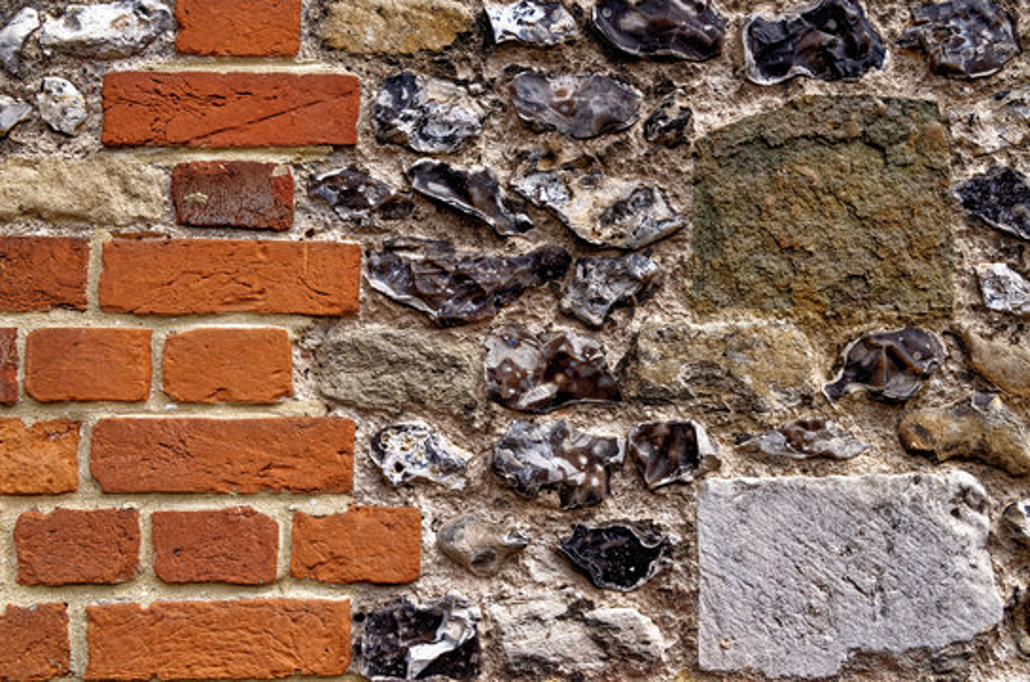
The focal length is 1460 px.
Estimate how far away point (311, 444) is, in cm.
123.4
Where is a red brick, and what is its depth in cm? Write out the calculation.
Pixel: (230, 277)
Edges: (101, 277), (360, 277)
Span in the image = 360 - 101 = 259 px
Actual span ≈ 22.0 cm
Distance from the camera = focal length × actual span / span in the image = 1460 × 22.0 / 259 = 124.0 cm
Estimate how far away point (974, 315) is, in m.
1.272
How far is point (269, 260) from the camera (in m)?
1.240
